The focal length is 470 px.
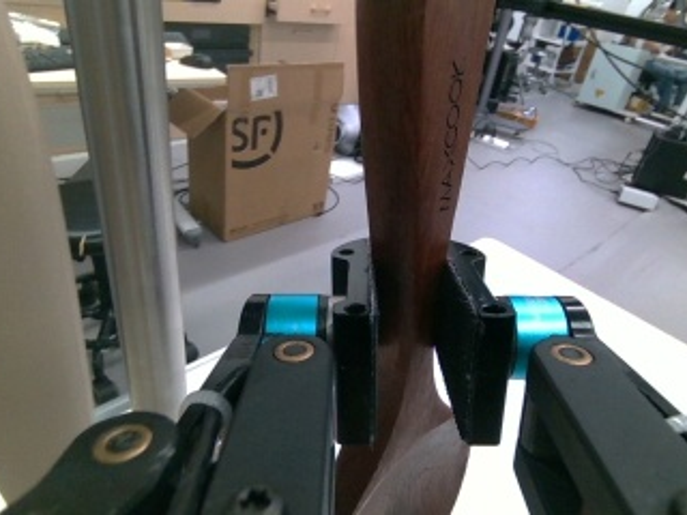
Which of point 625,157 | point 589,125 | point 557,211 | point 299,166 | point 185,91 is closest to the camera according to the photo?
point 185,91

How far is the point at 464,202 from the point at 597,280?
777 millimetres

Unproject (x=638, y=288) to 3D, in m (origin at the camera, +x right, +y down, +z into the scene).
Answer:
(1.298, 0.136, 1.994)

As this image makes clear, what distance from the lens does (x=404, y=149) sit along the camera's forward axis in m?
0.075

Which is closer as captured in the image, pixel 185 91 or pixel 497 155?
pixel 185 91

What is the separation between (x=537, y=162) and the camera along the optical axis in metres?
3.187

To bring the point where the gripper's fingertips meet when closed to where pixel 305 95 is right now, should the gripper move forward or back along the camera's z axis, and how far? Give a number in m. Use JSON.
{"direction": "forward", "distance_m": 1.627}

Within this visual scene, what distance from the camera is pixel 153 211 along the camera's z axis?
0.394ft

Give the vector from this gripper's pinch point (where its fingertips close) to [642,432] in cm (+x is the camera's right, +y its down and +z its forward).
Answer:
(2.1, 1.3, -6.1)

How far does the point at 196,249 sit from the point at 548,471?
5.956ft

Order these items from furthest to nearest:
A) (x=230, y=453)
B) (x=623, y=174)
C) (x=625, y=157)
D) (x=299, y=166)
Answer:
(x=625, y=157), (x=623, y=174), (x=299, y=166), (x=230, y=453)

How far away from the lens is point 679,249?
236.0cm

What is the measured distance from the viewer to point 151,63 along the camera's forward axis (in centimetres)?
10.6

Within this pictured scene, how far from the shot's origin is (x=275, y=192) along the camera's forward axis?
6.231 feet

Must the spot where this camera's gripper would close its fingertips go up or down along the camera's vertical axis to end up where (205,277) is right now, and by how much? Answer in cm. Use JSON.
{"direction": "down", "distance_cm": 6.4}

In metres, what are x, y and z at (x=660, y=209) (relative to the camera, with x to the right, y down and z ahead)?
(1.947, -0.298, 2.782)

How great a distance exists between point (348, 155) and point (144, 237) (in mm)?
2592

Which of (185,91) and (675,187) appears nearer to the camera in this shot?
(185,91)

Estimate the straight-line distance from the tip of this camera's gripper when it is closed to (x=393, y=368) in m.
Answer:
0.026

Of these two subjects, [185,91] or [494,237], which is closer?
[185,91]

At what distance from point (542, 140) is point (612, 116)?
5.522ft

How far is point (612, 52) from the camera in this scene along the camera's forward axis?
4.659 metres

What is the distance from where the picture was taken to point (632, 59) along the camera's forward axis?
453.5 centimetres

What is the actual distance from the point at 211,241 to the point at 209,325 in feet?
1.563

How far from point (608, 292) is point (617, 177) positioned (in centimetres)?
158.4

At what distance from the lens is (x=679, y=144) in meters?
2.607

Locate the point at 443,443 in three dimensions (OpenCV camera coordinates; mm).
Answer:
(30, 55, 136)
